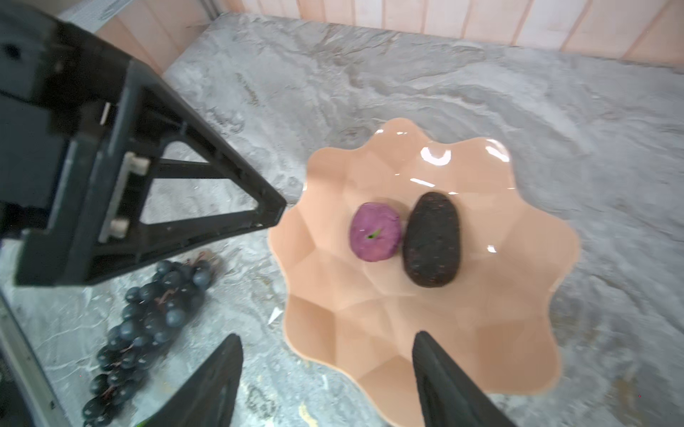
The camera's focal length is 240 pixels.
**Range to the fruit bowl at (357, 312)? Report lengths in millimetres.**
239 millimetres

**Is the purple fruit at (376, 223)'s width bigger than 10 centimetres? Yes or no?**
no

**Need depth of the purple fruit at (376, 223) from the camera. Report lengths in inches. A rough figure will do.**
9 inches

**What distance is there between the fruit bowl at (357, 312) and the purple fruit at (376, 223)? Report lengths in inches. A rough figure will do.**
3 inches

